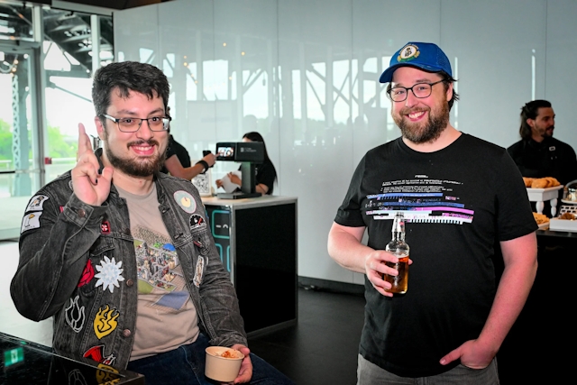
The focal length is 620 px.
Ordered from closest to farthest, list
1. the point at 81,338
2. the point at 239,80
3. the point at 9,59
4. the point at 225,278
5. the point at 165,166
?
the point at 81,338, the point at 225,278, the point at 165,166, the point at 239,80, the point at 9,59

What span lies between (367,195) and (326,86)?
431cm

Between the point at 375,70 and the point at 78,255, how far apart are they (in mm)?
4690

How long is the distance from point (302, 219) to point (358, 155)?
37.1 inches

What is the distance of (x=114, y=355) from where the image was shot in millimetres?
1764

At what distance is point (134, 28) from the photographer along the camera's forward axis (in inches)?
317

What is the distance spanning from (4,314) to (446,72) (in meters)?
4.72

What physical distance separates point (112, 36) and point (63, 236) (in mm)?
8353

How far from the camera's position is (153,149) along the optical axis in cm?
194

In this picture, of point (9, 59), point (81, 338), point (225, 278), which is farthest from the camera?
point (9, 59)

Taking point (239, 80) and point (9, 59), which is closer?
point (239, 80)

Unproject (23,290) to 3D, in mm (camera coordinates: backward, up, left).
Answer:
(-1646, -260, 700)

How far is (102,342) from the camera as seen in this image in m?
1.76

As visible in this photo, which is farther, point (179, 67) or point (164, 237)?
point (179, 67)

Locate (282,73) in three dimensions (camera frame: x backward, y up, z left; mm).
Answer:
(-6617, 1267, 62)

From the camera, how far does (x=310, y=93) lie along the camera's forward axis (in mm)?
6414

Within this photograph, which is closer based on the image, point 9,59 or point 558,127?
point 558,127

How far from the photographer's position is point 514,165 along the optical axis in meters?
1.99

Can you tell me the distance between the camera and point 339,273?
20.4ft

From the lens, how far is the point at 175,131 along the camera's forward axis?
7762 millimetres

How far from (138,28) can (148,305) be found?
680cm

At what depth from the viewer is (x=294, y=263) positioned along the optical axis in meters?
5.19

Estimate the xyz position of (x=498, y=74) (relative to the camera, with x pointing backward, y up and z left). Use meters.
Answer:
(-5.21, 0.99, -1.76)
